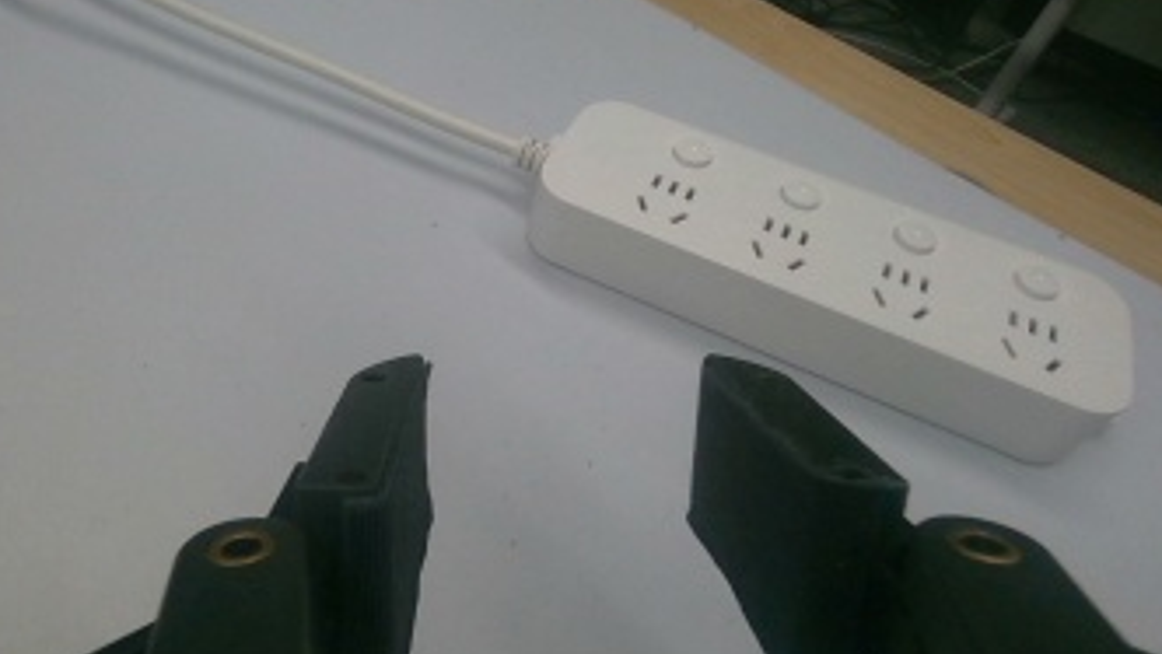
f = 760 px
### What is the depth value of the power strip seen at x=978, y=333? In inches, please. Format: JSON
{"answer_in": 9.5}

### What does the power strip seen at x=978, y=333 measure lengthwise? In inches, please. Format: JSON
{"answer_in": 7.7}

